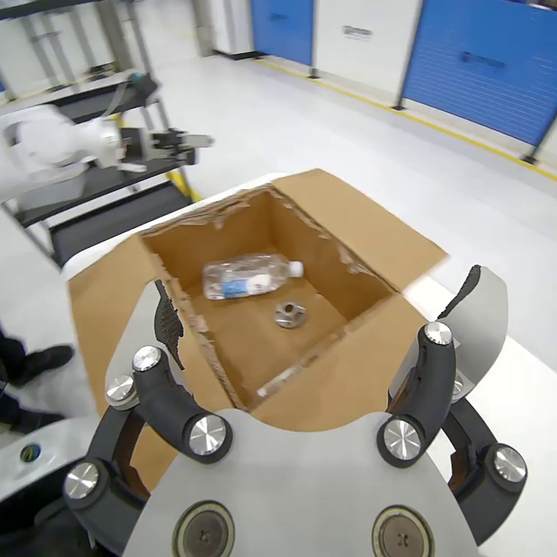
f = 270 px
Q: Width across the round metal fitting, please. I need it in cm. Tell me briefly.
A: About 5.5 cm, judging by the image.
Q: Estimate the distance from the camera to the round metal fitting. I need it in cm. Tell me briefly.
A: Approximately 47.2 cm.
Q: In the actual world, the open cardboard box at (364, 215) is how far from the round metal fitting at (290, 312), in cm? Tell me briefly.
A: Looks like 20.9 cm.
